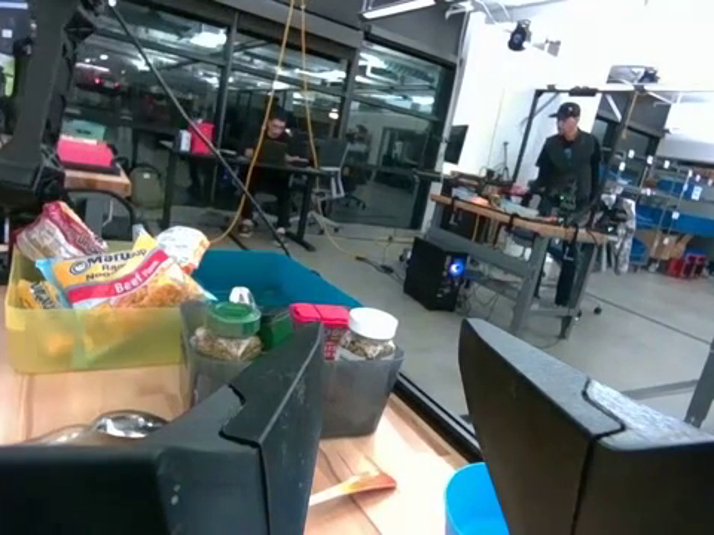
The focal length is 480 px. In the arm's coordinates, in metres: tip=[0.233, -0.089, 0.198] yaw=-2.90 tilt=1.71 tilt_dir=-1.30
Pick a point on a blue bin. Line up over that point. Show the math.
Blue bin: pixel (472, 507)
Where the gripper would land: below the image
Error right in the image ~ 0.105 m
Error up in the image ~ 0.198 m
Image right, in the arm's axes = (cos(yaw), sin(yaw)) = (cos(-2.90), sin(-2.90)) = (-0.971, -0.239)
Image up, in the arm's axes = (-sin(yaw), cos(yaw)) = (0.239, -0.971)
Move = error right * image right + error up * image up = 0.105 * (-0.971, -0.239) + 0.198 * (0.239, -0.971) = (-0.055, -0.217) m
New position = tip + move = (0.233, -0.089) + (-0.055, -0.217) = (0.178, -0.306) m
Distance to move = sqrt((-0.055)**2 + (-0.217)**2) = 0.224 m
Already lined up (within 0.02 m)? 0.224 >= 0.02, so no
